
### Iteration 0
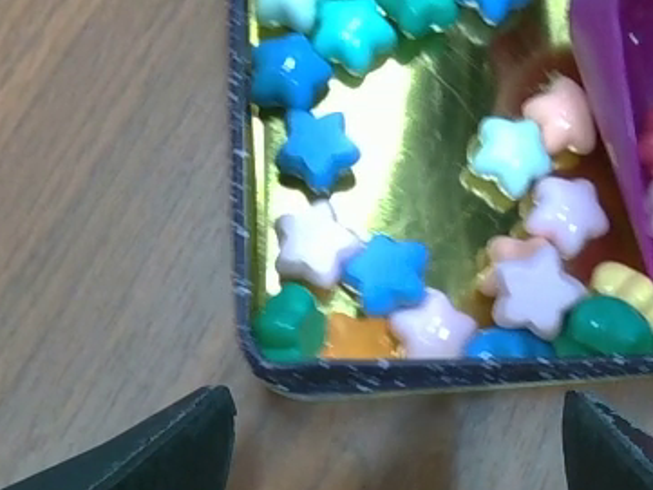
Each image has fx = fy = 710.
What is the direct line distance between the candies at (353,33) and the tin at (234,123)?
0.044m
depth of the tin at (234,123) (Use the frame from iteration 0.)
0.194m

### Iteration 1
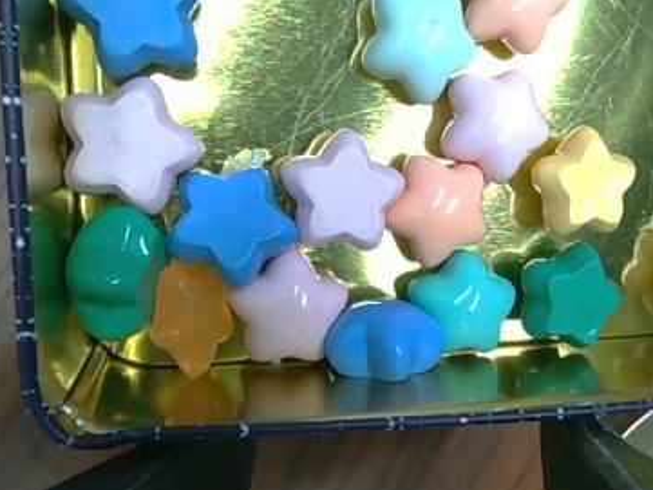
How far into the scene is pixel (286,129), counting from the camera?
0.149m
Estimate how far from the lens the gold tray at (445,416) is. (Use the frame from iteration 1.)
0.118m
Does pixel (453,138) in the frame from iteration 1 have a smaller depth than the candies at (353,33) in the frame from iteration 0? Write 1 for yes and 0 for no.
1
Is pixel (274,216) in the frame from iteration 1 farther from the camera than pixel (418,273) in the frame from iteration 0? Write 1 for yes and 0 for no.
0
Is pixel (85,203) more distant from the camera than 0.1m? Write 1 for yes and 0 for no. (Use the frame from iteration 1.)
1
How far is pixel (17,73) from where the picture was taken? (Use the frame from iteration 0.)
0.216m
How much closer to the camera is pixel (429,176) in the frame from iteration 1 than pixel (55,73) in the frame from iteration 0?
0.072m
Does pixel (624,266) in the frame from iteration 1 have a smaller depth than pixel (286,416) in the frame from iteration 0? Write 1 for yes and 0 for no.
1
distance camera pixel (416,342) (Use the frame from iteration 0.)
0.181m
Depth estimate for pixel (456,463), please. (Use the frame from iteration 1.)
0.171m
